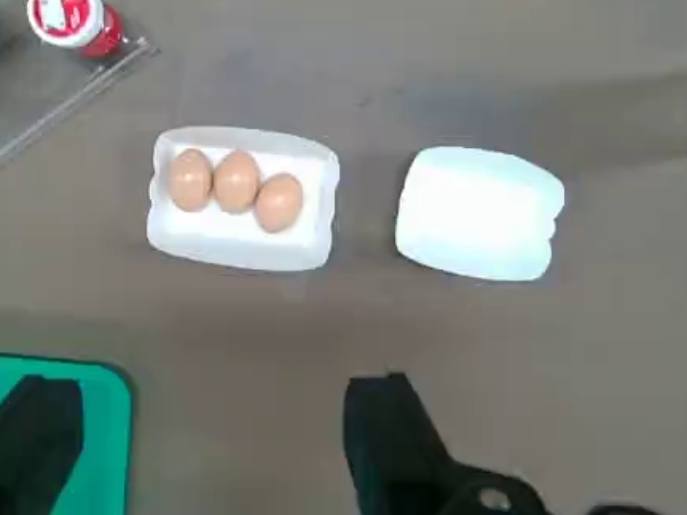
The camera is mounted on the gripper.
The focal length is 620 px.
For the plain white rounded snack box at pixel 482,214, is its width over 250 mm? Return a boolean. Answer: False
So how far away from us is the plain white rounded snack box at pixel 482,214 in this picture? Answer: Around 58.2 cm.
